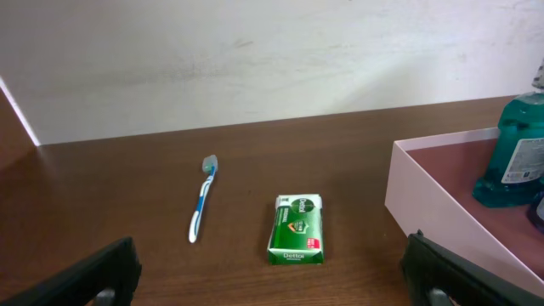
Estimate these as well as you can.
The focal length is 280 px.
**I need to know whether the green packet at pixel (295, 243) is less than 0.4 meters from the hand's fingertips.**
Yep.

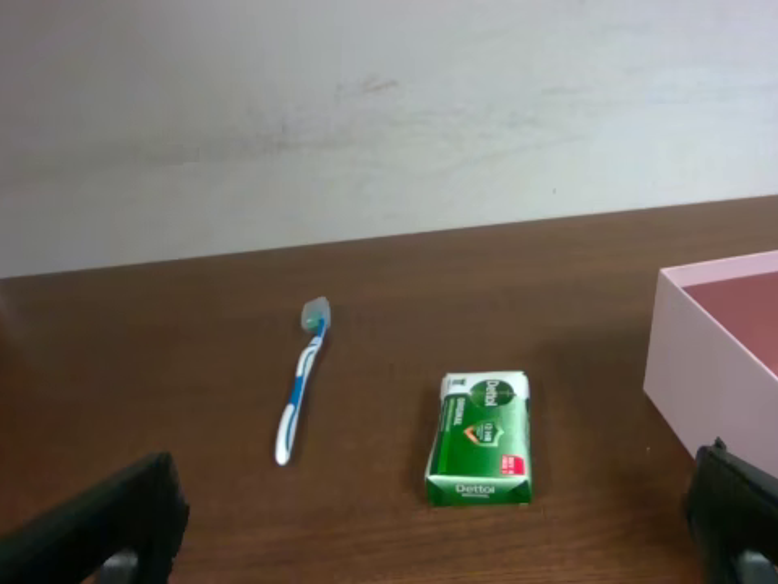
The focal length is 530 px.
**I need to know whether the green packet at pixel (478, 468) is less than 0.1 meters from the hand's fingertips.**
Nope.

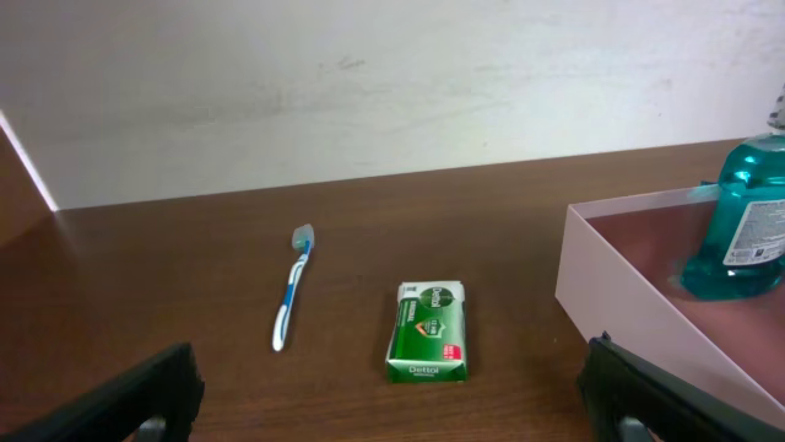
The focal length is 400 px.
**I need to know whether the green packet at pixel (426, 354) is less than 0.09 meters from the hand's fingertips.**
Nope.

